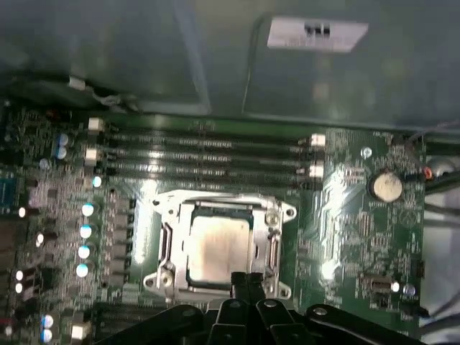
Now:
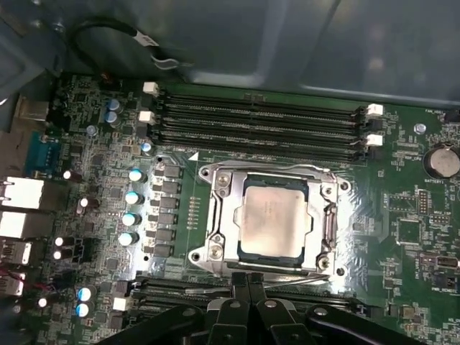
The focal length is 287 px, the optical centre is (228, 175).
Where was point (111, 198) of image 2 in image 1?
[68, 229]
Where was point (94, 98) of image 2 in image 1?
[45, 130]
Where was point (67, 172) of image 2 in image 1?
[23, 210]
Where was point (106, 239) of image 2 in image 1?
[66, 268]
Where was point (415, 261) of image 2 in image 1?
[355, 281]
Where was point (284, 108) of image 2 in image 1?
[231, 136]
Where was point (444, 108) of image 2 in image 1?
[392, 130]
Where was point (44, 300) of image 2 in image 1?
[10, 328]
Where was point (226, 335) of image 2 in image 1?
on the gripper
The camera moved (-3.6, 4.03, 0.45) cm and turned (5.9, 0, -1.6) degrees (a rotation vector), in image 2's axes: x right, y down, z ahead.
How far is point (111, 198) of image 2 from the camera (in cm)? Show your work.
In image 1: (68, 229)
Lens distortion: small
With the camera's turn undone = (68, 229) rotated by (-5.9, 0, 1.6) degrees = (62, 256)
Parallax in y = 256 - 198 = 58 px
Pixels from centre = 256 - 175 = 81 px
Depth = (focal length * move down - pixels from centre * move ahead) / parallax = (287 * 4.03 - 81 * 0.45) / 58 = (1156.61 - 36.45) / 58 = 1120.16 / 58 = 19.3 cm
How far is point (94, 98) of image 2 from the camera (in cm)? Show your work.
In image 1: (45, 130)
Lens distortion: small
With the camera's turn undone = (45, 130) rotated by (-5.9, 0, 1.6) degrees = (48, 155)
Parallax in y = 155 - 98 = 57 px
Pixels from centre = 155 - 175 = -20 px
Depth = (focal length * move down - pixels from centre * move ahead) / parallax = (287 * 4.03 - (-20) * 0.45) / 57 = (1156.61 - (-9)) / 57 = 1165.61 / 57 = 20.4 cm
